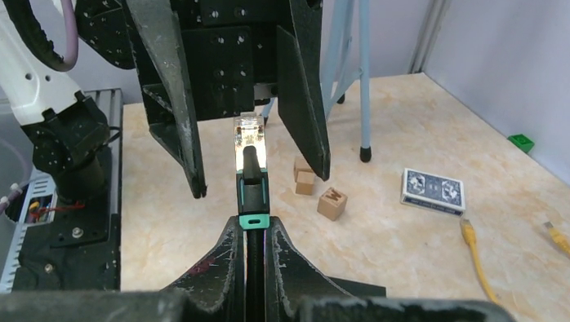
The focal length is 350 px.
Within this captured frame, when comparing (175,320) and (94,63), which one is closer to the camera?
(175,320)

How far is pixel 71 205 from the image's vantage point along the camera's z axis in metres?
0.475

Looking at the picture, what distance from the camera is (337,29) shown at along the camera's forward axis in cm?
56.0

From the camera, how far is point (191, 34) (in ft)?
0.577

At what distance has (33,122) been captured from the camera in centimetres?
38.9

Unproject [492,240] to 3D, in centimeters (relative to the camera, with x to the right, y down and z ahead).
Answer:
(29.1, 11.2, 50.2)

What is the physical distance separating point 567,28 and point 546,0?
0.211 feet

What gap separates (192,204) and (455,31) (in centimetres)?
70.2

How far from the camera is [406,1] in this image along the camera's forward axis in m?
0.824

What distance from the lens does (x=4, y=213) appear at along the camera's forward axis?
46.4 centimetres

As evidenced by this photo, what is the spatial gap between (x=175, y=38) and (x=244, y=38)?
0.048 meters

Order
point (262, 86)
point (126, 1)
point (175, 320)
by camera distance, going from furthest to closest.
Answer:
point (262, 86) → point (126, 1) → point (175, 320)

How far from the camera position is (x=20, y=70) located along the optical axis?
369mm

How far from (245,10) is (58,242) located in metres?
0.411

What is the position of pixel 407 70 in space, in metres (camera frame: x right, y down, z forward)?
(0.316, -0.235, 0.942)

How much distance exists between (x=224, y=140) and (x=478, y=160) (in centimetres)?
45.3

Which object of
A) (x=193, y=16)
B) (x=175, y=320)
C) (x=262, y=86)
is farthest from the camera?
(x=262, y=86)

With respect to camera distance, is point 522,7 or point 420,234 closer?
point 420,234

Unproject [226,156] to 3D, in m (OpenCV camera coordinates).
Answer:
(-0.100, -0.007, 0.598)

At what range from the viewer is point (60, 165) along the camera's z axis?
1.366ft

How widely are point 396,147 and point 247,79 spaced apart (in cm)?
50.8

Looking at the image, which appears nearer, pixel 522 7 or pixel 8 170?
pixel 8 170

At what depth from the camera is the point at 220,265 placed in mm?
91
